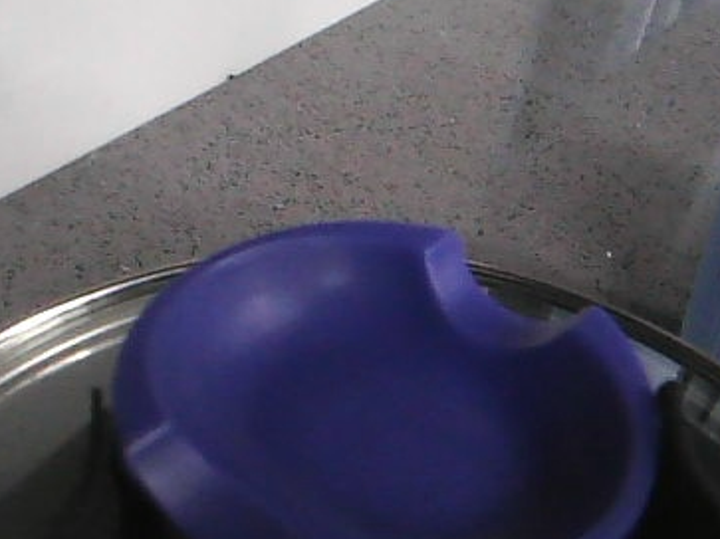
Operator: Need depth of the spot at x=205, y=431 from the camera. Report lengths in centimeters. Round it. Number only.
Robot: 11
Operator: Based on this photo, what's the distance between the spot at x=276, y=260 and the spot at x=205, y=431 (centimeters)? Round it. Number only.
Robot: 3
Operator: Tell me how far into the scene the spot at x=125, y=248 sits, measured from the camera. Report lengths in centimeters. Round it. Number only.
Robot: 39
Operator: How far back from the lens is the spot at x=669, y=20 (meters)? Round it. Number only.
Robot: 0.58
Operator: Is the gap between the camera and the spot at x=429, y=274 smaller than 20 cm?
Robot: Yes
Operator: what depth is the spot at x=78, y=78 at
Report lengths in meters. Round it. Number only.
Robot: 0.40
